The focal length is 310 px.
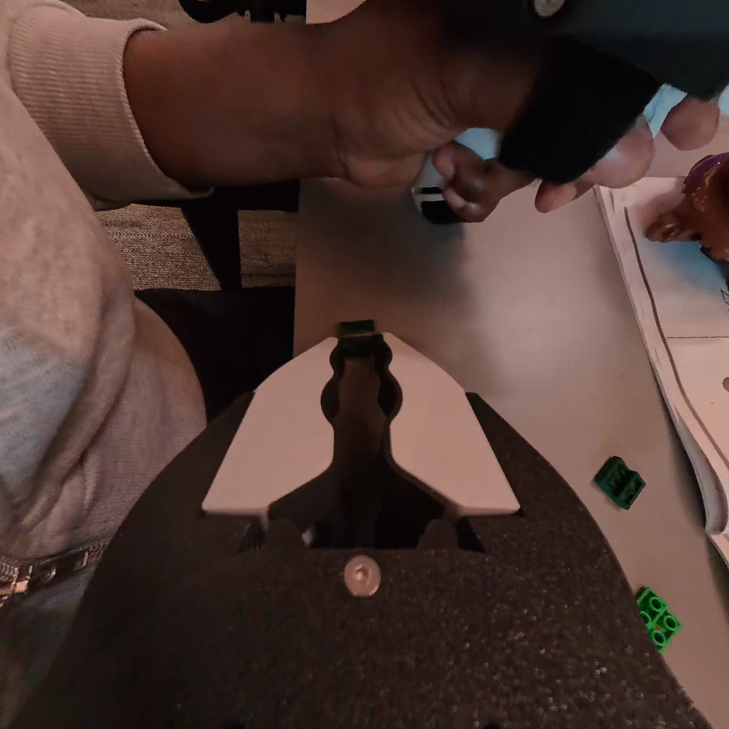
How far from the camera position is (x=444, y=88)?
8.6 cm

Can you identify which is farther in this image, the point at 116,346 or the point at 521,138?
the point at 116,346

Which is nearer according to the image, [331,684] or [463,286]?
[331,684]

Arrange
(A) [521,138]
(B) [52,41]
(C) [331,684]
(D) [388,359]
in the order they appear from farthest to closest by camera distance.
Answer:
(B) [52,41] → (D) [388,359] → (A) [521,138] → (C) [331,684]

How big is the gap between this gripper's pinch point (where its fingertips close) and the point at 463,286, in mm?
64

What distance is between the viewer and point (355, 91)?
101mm

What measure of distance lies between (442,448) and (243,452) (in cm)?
4.9

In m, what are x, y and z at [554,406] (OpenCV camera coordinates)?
(0.092, 0.020, 0.148)

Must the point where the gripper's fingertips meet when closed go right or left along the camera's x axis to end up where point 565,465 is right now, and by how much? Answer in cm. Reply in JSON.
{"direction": "right", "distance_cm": 9.4}

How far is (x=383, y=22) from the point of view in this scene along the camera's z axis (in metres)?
0.089

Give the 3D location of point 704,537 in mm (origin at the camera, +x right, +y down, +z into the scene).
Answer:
(153, 78, 138)

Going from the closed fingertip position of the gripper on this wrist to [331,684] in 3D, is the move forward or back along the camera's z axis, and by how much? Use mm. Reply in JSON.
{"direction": "back", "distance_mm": 104}

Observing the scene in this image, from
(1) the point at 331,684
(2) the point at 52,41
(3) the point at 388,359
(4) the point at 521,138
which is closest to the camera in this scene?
(1) the point at 331,684

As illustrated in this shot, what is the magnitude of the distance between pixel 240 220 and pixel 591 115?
107.7 centimetres

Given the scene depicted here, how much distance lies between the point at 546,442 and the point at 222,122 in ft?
0.664

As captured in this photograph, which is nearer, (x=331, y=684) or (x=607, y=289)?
(x=331, y=684)

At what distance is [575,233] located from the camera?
17.6 cm

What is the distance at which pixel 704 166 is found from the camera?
0.164 m

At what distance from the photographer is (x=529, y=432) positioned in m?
0.144

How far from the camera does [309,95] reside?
0.362 feet

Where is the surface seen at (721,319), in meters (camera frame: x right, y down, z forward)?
(0.195, -0.025, 0.167)

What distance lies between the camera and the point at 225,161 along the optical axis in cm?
14.6

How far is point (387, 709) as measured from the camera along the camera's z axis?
37 millimetres

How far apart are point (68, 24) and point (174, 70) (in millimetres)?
62

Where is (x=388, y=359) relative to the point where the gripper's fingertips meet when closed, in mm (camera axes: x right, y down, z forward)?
(10, 9, -31)

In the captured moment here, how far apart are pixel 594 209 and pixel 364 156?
149 millimetres

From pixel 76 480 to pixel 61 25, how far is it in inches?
7.84
